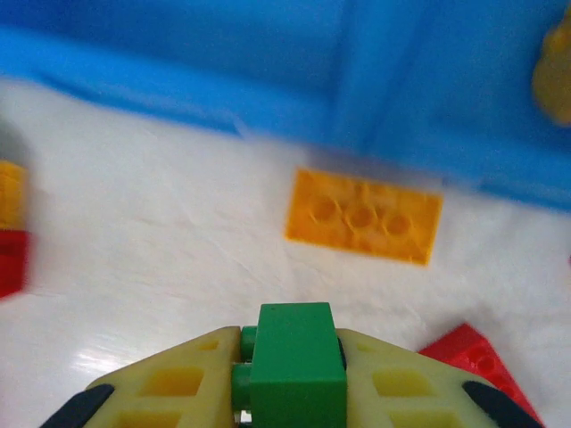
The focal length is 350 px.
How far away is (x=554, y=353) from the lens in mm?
173

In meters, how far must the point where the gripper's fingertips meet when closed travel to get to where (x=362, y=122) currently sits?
0.068

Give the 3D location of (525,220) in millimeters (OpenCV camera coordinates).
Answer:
(118, 3, 169)

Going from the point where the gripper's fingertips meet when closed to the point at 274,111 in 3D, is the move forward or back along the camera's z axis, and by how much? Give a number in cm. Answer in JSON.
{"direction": "forward", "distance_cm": 2.1}

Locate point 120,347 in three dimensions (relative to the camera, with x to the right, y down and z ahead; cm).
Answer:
(-8.3, 6.9, 18.1)

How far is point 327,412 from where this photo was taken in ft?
0.218

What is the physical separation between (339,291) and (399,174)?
6.4 centimetres

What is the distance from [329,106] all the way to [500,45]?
0.357 ft

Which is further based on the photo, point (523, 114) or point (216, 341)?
point (523, 114)

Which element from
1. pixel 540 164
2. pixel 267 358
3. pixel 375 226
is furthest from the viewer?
pixel 375 226

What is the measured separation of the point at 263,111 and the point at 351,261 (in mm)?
92

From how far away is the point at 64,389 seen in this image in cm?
18.4

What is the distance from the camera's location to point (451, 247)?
17.1cm

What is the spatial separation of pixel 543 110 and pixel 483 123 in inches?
1.07

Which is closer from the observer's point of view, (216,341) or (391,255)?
(216,341)

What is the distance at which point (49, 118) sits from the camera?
173 mm

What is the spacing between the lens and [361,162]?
0.169 meters

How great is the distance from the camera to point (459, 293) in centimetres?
17.3

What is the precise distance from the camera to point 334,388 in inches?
2.57

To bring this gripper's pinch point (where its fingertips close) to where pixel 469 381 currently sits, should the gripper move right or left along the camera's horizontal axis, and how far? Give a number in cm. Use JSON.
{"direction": "right", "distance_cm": 3.3}

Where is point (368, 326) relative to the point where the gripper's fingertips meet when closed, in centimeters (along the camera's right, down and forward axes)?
(4.2, 2.1, 8.3)

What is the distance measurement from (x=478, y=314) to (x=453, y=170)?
0.095 m

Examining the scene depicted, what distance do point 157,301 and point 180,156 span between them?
7.5cm

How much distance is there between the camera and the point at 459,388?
0.201 feet

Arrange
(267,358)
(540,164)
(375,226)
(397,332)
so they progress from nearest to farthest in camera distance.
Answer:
(267,358)
(540,164)
(375,226)
(397,332)

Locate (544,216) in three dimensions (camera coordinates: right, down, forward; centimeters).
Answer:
(12.7, 0.1, 16.8)

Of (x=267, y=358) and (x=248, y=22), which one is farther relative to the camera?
(x=248, y=22)
